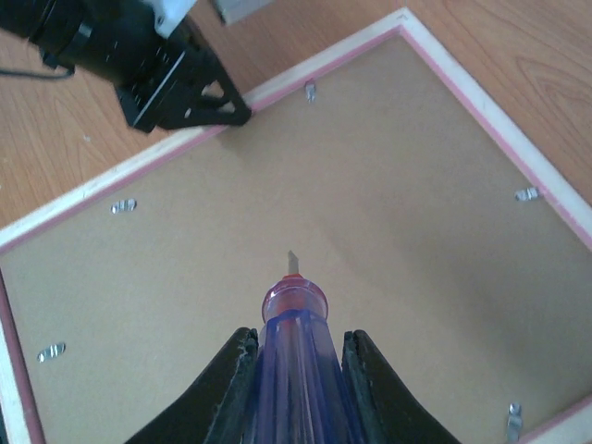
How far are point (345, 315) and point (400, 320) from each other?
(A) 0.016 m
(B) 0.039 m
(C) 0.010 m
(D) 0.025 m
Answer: B
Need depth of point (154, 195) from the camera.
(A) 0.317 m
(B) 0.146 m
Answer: A
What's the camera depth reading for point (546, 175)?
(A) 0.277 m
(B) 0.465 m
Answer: A
